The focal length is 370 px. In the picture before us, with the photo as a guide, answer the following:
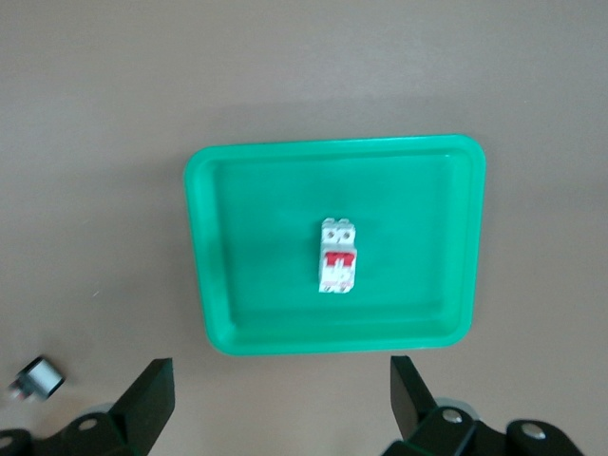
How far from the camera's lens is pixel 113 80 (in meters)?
0.40

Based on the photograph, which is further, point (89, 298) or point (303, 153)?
point (89, 298)

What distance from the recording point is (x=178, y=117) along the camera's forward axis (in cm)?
41.4

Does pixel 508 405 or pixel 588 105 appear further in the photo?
pixel 508 405

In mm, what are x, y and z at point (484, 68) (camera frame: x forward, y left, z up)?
(398, -195, 176)

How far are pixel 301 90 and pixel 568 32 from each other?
29.0cm

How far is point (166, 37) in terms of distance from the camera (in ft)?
1.28

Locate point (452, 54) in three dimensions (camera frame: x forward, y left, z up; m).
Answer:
(0.394, -0.158, 0.189)

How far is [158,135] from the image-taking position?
16.54 inches

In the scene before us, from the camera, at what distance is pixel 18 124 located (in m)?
0.42

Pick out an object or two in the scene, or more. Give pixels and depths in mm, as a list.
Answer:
- breaker (337, 256): 391 mm

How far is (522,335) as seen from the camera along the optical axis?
493mm

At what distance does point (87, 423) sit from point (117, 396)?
0.51 m

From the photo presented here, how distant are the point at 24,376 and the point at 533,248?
679mm

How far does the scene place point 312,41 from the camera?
1.284 feet

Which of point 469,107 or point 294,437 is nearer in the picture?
point 469,107

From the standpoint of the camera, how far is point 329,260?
0.39 metres

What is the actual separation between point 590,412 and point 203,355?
560 millimetres
